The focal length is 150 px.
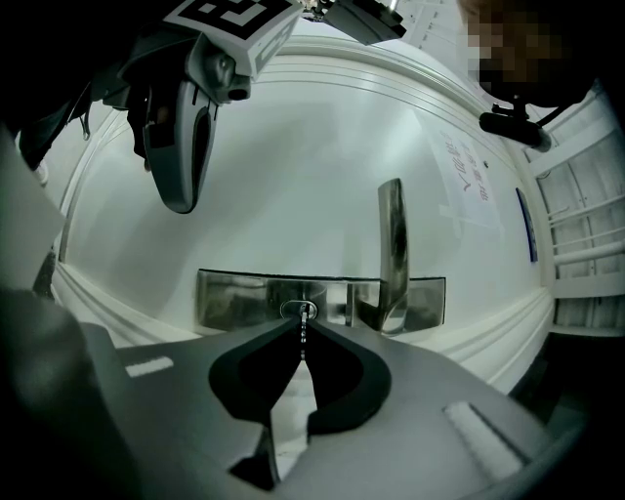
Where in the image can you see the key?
(304, 343)

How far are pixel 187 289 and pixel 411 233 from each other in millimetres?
310

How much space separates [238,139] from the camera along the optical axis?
0.634 ft

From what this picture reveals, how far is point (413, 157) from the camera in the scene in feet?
0.675

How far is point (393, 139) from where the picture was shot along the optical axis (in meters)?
0.210

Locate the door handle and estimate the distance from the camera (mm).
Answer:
(393, 244), 109 mm

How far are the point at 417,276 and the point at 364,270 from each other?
8.1cm

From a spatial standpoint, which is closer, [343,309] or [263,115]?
[343,309]

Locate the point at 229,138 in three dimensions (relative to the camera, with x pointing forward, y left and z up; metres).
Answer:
(0.193, 0.134, 0.180)

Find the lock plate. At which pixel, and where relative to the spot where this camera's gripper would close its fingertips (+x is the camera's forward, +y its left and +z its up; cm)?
(234,298), offset (4.2, 7.8, -0.4)

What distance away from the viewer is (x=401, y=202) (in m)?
0.109

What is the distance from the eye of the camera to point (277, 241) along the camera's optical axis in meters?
0.171

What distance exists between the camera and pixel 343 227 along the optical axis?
0.585 ft

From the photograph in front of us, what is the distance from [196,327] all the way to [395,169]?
14.07 inches

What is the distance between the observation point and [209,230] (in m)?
0.169

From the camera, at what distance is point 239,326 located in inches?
5.65

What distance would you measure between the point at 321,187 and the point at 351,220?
5.7 centimetres

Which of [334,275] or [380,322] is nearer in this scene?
[380,322]

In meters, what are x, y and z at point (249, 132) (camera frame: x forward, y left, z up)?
(0.196, 0.101, 0.189)

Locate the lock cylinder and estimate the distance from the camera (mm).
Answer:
(300, 311), 149 mm

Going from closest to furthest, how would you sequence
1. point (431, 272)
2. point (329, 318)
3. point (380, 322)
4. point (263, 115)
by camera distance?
point (380, 322), point (329, 318), point (431, 272), point (263, 115)
